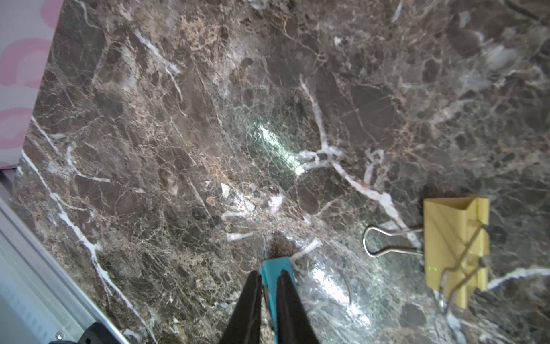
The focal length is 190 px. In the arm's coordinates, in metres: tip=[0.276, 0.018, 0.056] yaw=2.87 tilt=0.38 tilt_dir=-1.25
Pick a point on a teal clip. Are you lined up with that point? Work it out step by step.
Teal clip: at (277, 264)
Going straight down, the gripper lands at: (282, 235)
Error right in the picture ≈ -0.004 m
Error up in the picture ≈ -0.019 m
Picture right, in the arm's axes = (cos(yaw), sin(yaw)) = (cos(2.87), sin(2.87)) = (-0.963, 0.268)
Picture up, in the arm's axes = (-sin(yaw), cos(yaw)) = (-0.268, -0.963)
Move = error right × picture right + error up × picture up = -0.004 × (-0.963, 0.268) + (-0.019) × (-0.268, -0.963) = (0.009, 0.017) m
Goal = tip + move = (0.276, 0.018) + (0.009, 0.017) = (0.285, 0.035) m
Length of the move = √(0.009² + 0.017²) = 0.019 m
Lined up (within 0.02 m)? 0.019 < 0.02, so yes
